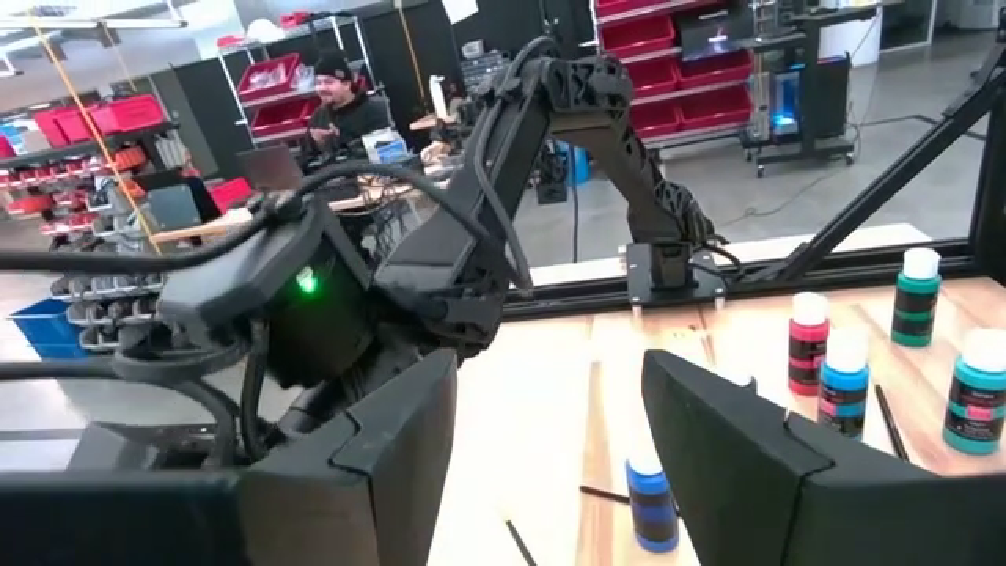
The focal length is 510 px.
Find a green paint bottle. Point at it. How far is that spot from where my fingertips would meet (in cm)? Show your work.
Where the fingertips would meet: pixel (554, 376), depth ≈ 11.0 cm
Green paint bottle: pixel (917, 293), depth ≈ 50.2 cm
Forward = object depth − fingertip depth = 50.2 − 11.0 = 39.2 cm
Right of the fingertips ≈ 39.9 cm
Down from the fingertips ≈ -1.3 cm
Total distance = √(forward² + right² + down²) = √(39.2² + 39.9² + (-1.3)²) = 55.9 cm
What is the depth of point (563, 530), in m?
0.418
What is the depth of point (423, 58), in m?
4.336
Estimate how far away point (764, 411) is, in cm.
7.3
